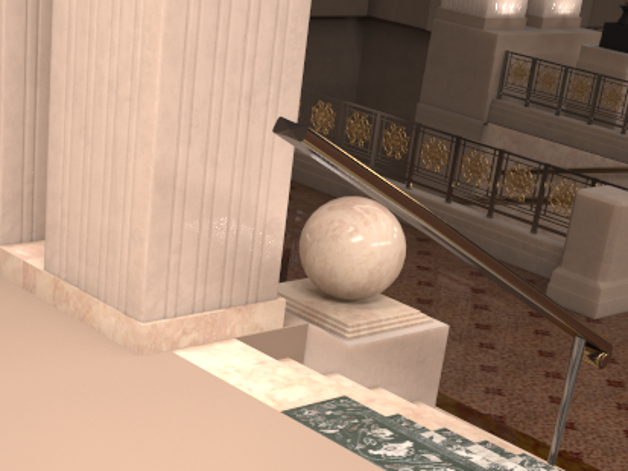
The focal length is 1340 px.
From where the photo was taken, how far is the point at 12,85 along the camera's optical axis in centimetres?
574

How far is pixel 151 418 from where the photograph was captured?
463cm

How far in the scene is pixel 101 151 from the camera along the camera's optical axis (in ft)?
17.2

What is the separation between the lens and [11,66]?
5713mm

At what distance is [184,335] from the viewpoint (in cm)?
531

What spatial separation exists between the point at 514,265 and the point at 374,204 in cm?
436

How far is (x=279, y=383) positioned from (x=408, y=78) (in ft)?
63.5

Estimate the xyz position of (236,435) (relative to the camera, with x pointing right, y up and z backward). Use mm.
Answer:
(-266, -680, -4579)

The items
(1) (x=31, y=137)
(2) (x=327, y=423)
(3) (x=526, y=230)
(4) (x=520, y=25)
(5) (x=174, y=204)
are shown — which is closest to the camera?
(2) (x=327, y=423)

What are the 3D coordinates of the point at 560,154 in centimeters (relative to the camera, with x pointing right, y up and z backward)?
(270, 85, -1533)

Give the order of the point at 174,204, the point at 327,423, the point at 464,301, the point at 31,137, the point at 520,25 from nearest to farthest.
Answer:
the point at 327,423
the point at 174,204
the point at 31,137
the point at 464,301
the point at 520,25

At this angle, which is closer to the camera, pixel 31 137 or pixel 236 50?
pixel 236 50

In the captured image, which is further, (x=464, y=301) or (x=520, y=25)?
(x=520, y=25)

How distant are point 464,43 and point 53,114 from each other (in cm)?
1120

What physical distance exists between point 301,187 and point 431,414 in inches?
247

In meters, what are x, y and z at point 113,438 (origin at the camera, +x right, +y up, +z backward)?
(-0.67, -0.67, -4.43)

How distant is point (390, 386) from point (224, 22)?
2.02m

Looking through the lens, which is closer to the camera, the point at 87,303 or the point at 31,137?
the point at 87,303

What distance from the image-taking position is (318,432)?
4684mm

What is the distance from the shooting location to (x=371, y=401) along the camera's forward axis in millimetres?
5380

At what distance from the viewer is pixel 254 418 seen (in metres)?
4.73

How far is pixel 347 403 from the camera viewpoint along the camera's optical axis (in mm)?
4972

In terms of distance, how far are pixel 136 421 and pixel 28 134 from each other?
175cm
